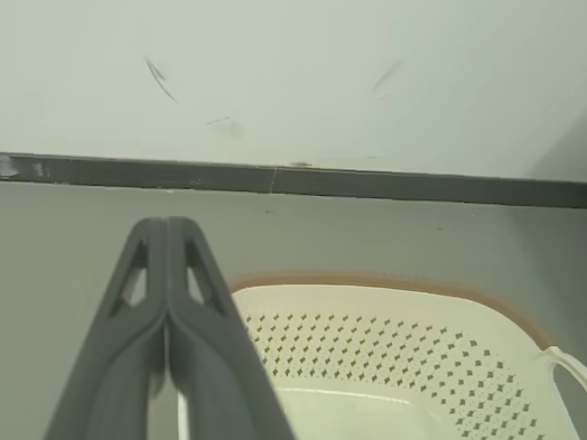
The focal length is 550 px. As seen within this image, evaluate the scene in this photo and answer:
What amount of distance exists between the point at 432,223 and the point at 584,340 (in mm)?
196

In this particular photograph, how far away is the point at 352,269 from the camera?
25.40 inches

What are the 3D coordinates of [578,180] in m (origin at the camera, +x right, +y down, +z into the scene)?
(0.366, -0.054, 0.796)

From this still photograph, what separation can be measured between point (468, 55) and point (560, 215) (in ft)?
1.007

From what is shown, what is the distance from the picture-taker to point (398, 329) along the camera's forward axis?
497 mm

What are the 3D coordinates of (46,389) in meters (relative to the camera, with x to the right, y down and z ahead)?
(-0.215, 0.151, 0.463)

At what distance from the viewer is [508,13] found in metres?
0.575

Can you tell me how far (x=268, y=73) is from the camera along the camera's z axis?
0.593 metres

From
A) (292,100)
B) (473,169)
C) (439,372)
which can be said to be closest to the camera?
(439,372)

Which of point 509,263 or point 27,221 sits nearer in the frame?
point 27,221

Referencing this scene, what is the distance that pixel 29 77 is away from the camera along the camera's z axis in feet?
1.810

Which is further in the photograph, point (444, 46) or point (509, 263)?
point (509, 263)

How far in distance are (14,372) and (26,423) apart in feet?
0.156

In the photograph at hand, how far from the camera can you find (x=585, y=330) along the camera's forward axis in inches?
26.96

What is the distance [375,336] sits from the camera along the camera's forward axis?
0.503m

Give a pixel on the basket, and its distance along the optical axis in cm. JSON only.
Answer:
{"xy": [469, 373], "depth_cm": 52.3}

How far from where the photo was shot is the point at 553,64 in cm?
63.3

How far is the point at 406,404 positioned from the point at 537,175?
0.384m
